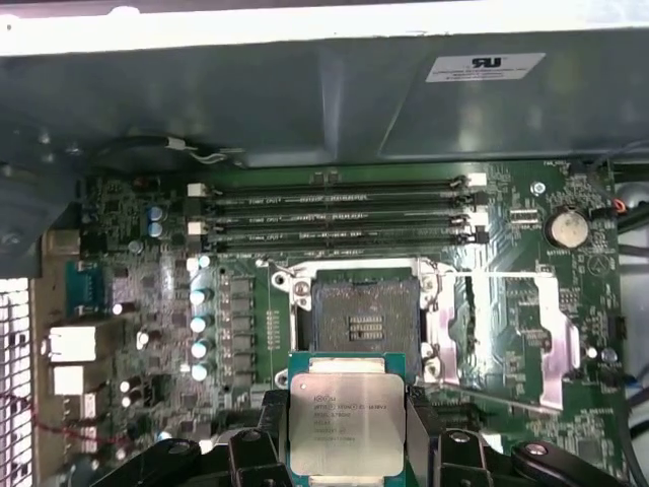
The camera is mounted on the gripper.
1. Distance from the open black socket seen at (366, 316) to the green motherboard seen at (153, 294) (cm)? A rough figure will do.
12 cm.
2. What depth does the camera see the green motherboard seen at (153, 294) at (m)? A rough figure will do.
0.23 m.
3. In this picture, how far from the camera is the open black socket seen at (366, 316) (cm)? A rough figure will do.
22 cm.
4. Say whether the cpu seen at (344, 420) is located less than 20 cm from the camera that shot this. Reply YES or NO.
YES.
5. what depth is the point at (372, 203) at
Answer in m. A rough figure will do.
0.22 m.
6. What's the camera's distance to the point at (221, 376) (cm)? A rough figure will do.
22 cm.
